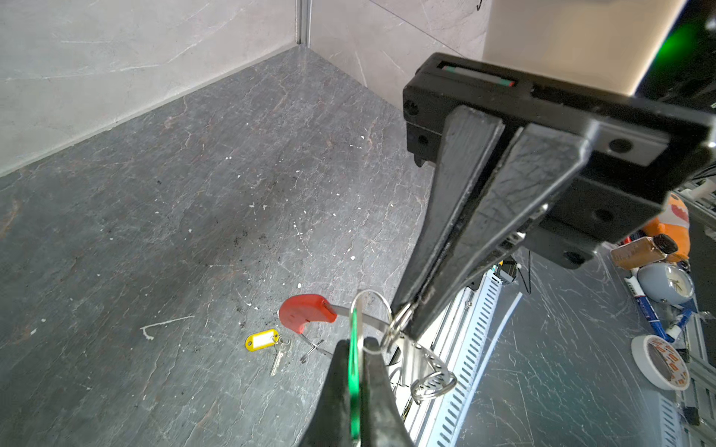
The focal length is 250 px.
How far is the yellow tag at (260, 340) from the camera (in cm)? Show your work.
Physical span ~ 5.1 cm
Edge pixels: (245, 345), (278, 335)
Span in the image = sqrt((278 - 245)**2 + (345 - 335)**2) = 34 px
Distance = focal length * physical span / span in the image = 250 * 5.1 / 34 = 37.5 cm
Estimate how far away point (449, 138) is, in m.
0.10
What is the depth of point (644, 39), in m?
0.07
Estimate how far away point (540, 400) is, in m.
0.44
